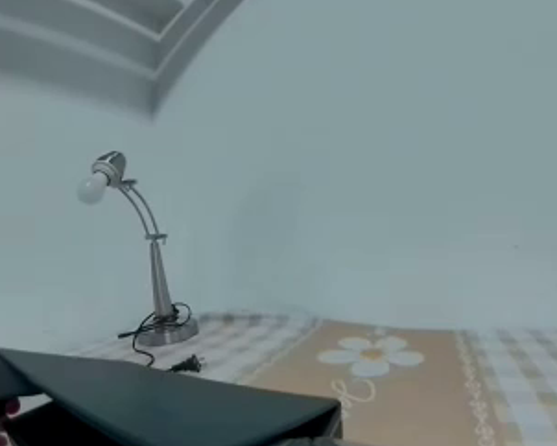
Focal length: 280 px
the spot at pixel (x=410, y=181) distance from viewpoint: 22.5 in
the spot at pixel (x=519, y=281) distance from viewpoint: 17.4 in
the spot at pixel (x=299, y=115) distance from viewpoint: 27.9 in
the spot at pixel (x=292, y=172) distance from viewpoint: 27.8 in
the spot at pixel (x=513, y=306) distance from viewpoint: 17.3 in
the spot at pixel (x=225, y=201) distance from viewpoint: 31.4 in
